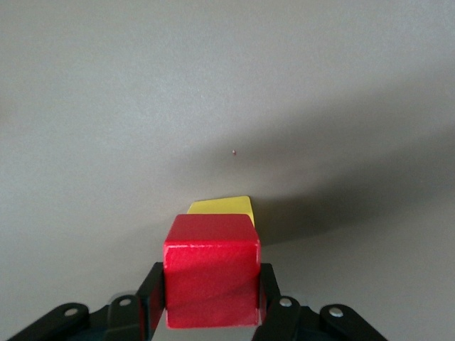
Question: What is the distance between the camera and the red block?
Answer: It's about 144 mm away.

Question: What's the grasp width for the red block?
Answer: Probably around 50 mm.

